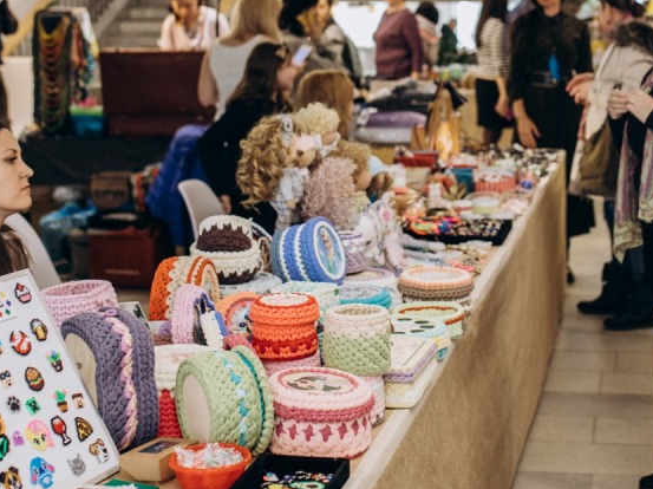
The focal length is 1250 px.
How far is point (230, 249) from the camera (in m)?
3.084
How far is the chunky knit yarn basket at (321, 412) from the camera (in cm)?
220.9
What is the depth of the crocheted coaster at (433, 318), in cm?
309.8
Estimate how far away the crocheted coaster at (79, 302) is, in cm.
246.5
